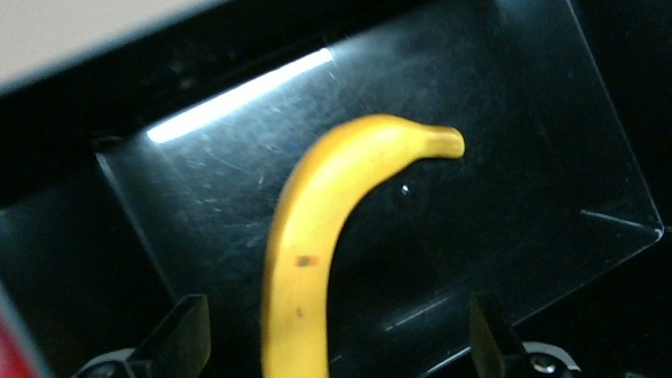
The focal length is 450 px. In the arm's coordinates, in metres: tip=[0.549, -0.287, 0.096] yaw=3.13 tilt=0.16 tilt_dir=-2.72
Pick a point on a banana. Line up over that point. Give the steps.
Banana: pixel (315, 245)
Spot straight below the gripper: (331, 252)
Gap right in the picture ≈ -0.008 m
Gap up in the picture ≈ 0.005 m
Picture right, in the arm's axes = (cos(yaw), sin(yaw)) = (cos(3.13), sin(3.13)) = (-1.000, 0.012)
Picture up, in the arm's axes = (-sin(yaw), cos(yaw)) = (-0.012, -1.000)
Move = gap right · picture right + gap up · picture up = -0.008 · (-1.000, 0.012) + 0.005 · (-0.012, -1.000) = (0.008, -0.005) m
New position = tip + move = (0.549, -0.287) + (0.008, -0.005) = (0.557, -0.292) m
Length of the move = √(0.008² + (-0.005)²) = 0.009 m
Lined up before the move (within 0.02 m)? 0.009 < 0.02, so yes
